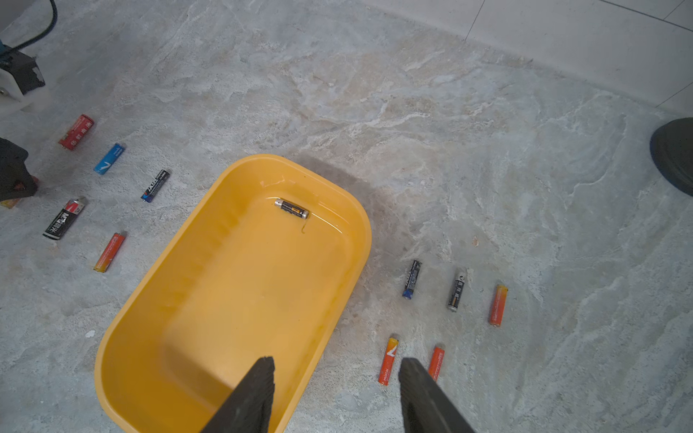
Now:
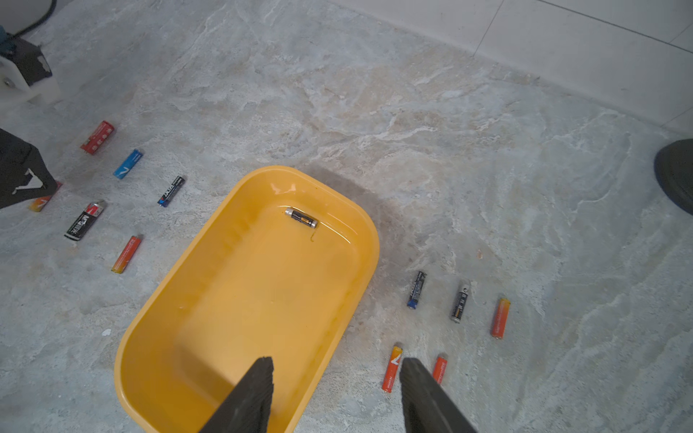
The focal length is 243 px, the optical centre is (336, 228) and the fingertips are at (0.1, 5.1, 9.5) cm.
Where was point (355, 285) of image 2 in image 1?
[348, 277]
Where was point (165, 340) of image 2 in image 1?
[151, 339]
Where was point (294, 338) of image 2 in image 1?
[287, 333]
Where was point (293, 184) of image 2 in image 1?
[282, 174]
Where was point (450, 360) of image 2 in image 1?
[448, 350]
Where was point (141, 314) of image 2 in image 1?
[122, 312]
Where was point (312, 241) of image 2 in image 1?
[303, 233]
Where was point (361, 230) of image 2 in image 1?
[353, 220]
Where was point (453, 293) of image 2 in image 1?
[449, 281]
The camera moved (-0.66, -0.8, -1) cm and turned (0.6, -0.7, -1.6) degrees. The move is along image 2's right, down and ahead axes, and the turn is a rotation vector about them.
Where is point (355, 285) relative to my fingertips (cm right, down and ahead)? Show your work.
In image 1: (348, 277)
Lens distortion: small
Corrected for the turn = (348, 277) rotated by (-0.6, 0.7, 1.6) degrees = (350, 280)
Shift in x = 350 - 355 = -5 px, too small to triangulate
Depth ≈ 27.6 cm
Right of the camera ≈ 2.2 cm
Down from the camera ≈ 6.0 cm
Offset = (right, down, depth) - fingertips = (2.2, 6.0, 27.6) - (0.1, 5.1, 9.5) = (2.1, 0.9, 18.1) cm
Between the fingers? no
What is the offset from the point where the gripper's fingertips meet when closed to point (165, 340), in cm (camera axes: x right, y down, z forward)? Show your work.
In image 1: (151, 339)
Lens distortion: small, but non-square pixels can throw off triangulation
Depth ≈ 26.4 cm
Right of the camera ≈ -18.5 cm
Down from the camera ≈ 11.3 cm
Offset = (right, down, depth) - fingertips = (-18.5, 11.3, 26.4) - (0.1, 5.1, 9.5) = (-18.6, 6.2, 16.9) cm
Between the fingers? no
